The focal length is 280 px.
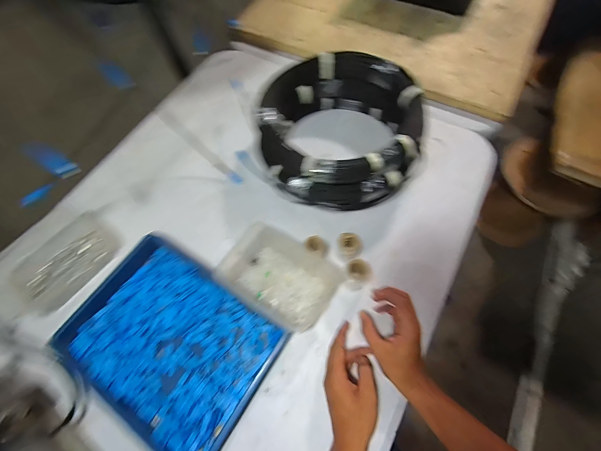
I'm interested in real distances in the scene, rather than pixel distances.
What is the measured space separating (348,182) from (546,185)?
103.0 centimetres

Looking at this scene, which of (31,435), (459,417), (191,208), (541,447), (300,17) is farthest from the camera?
(541,447)

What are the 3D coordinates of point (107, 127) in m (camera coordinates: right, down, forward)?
(-0.946, -0.479, 1.380)

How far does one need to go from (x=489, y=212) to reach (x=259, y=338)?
135.9 cm

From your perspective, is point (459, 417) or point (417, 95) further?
point (417, 95)

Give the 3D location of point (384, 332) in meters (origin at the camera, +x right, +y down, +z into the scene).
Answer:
(0.135, 0.173, 0.455)

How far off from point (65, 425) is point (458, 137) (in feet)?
2.77

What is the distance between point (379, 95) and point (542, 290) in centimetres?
110.5

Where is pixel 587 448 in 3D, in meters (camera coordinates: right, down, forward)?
(0.980, 0.762, 0.963)

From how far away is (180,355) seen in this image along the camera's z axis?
45.3cm

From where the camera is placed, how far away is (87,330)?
46.3cm

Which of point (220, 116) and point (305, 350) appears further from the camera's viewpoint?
point (220, 116)

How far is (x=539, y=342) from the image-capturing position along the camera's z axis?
1081mm

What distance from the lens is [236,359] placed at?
44.6 cm

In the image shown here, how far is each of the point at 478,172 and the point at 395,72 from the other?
25.2 cm

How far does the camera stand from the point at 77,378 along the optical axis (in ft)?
1.44

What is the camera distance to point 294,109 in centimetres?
60.6

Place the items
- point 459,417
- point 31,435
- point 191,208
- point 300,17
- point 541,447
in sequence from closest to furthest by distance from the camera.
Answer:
point 459,417
point 31,435
point 191,208
point 300,17
point 541,447

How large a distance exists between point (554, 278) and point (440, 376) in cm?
60.3

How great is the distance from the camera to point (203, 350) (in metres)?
0.45

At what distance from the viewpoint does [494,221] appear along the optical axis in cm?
136.7

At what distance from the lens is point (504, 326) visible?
3.649 ft
